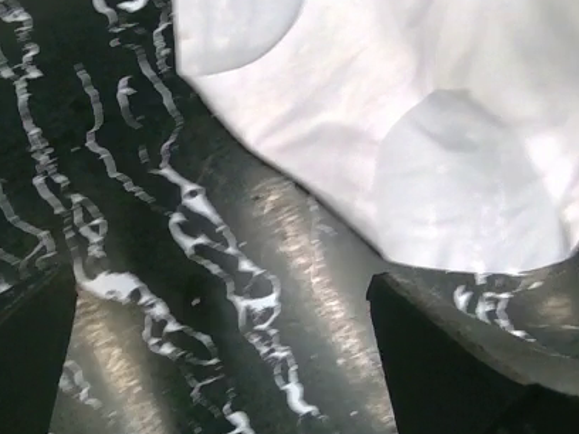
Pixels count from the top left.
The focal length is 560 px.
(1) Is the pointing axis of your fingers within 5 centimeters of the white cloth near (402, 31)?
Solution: No
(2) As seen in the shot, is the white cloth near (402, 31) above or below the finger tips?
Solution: Above
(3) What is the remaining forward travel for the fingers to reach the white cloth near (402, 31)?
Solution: Approx. 19.4 centimeters
